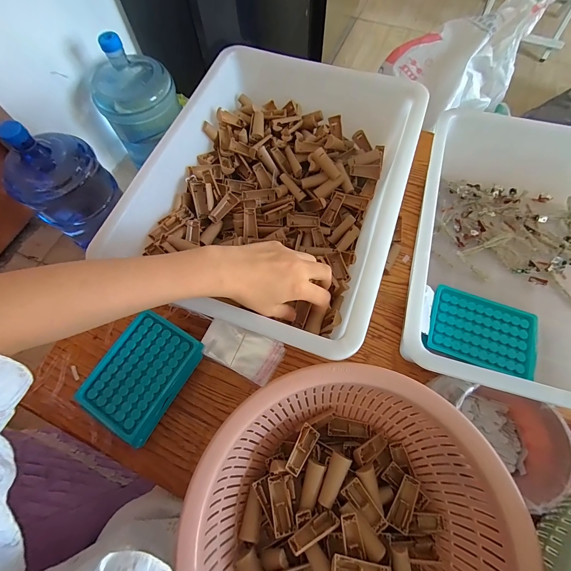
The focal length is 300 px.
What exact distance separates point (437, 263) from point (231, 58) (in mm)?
447

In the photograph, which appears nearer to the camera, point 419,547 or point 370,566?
point 370,566

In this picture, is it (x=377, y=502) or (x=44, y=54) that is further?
(x=44, y=54)

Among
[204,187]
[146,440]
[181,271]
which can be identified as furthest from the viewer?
[204,187]

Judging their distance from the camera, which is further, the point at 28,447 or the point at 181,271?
the point at 28,447

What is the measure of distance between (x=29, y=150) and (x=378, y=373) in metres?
0.95

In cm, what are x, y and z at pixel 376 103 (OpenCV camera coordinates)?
(14.1, -28.3, 45.9)

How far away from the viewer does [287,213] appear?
1.453 ft

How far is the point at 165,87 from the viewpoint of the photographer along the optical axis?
0.89 m

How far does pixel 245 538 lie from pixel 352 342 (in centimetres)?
22.6

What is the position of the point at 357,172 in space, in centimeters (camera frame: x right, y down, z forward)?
(11.6, -18.0, 47.1)

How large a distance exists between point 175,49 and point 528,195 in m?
1.18

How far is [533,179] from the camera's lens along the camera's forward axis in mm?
468

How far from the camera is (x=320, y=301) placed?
31.0cm

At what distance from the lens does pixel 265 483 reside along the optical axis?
31.1 centimetres

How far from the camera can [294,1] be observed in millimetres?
1057

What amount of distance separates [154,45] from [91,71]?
0.25m

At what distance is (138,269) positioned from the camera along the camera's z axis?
0.25 meters

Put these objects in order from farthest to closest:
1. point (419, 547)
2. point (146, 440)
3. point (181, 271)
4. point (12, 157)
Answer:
point (12, 157) > point (146, 440) > point (419, 547) > point (181, 271)

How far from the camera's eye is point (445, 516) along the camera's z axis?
0.30 metres

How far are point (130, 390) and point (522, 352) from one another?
49.6 cm

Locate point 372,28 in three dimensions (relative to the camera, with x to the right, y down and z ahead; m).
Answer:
(0.406, -1.207, 1.387)

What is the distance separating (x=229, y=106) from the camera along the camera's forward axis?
0.49 metres
